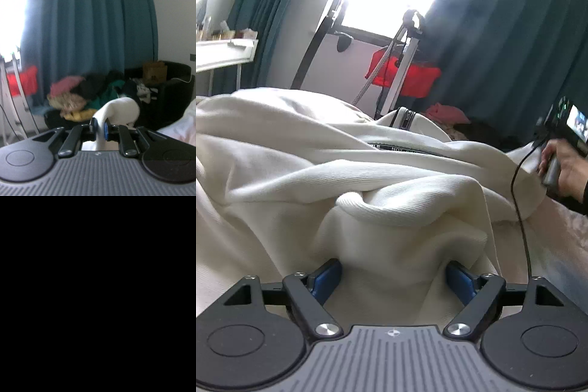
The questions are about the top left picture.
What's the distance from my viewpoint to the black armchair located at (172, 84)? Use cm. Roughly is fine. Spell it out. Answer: Eighty-six centimetres.
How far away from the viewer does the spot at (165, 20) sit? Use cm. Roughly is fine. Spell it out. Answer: One hundred fourteen centimetres.
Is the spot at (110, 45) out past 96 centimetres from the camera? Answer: Yes.
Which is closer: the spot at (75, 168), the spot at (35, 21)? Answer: The spot at (75, 168).
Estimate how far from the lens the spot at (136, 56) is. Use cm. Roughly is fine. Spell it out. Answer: One hundred forty-two centimetres.
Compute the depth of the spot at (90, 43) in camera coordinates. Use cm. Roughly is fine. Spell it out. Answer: One hundred ten centimetres.
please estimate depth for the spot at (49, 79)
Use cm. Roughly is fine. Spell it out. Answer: One hundred three centimetres.
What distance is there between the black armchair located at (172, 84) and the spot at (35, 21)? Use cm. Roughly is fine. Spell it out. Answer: One hundred forty-one centimetres.
